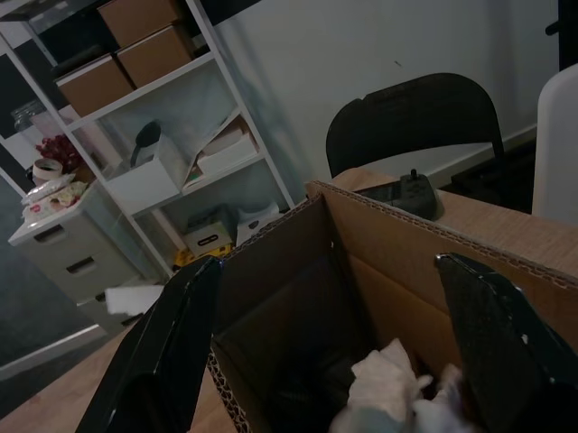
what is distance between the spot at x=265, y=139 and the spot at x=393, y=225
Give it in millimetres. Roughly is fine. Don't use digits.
one thousand three hundred sixty-eight millimetres
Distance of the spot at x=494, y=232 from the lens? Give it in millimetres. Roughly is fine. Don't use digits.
four hundred eighteen millimetres
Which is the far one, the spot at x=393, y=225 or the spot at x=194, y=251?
the spot at x=194, y=251
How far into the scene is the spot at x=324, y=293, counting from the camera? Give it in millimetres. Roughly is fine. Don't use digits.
three hundred four millimetres
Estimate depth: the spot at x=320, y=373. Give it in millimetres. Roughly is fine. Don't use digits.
two hundred eighty-seven millimetres
